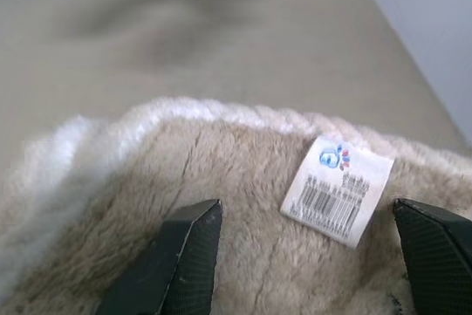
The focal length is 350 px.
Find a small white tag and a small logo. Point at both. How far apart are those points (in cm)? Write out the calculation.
Small white tag: at (334, 193), depth ≈ 10.7 cm
Small logo: at (332, 158), depth ≈ 11.1 cm
Offset in the image plane ≈ 1.1 cm
Depth offset = 11.1 − 10.7 = 0.4 cm
Total distance = √(offset in the image plane² + depth offset²) = √(1.1² + 0.4²) = 1.2 cm
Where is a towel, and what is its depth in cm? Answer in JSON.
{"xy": [313, 313], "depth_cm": 9.2}
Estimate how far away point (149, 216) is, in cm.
9.6
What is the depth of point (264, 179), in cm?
11.2
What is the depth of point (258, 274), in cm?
9.7
